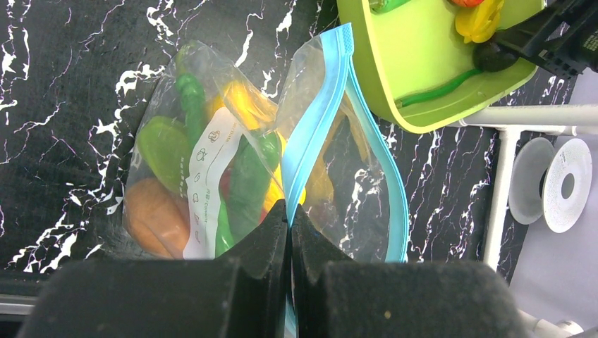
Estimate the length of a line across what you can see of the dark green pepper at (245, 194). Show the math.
True size ≈ 6.6 cm
Edges: (232, 235), (264, 135)
Size in pixels = √((264 - 232)² + (235 - 135)²) = 105 px
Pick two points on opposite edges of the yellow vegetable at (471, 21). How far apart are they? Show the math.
True size ≈ 6.8 cm
Edges: (455, 21), (499, 21)
Size in pixels = 499 - 455 = 44 px
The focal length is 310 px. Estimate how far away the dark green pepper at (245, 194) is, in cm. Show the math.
Distance from the camera = focal length × true size / size in pixels = 310 × 6.6 / 105 = 19.5 cm
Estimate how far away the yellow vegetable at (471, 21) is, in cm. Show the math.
Distance from the camera = focal length × true size / size in pixels = 310 × 6.8 / 44 = 47.9 cm
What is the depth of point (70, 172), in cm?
29.3
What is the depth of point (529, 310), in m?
0.707
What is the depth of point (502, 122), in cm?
41.5
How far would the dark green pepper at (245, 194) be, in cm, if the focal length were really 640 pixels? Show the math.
Distance from the camera = focal length × true size / size in pixels = 640 × 6.6 / 105 = 40.2 cm
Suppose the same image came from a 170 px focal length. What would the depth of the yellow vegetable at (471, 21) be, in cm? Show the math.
Distance from the camera = focal length × true size / size in pixels = 170 × 6.8 / 44 = 26.3 cm
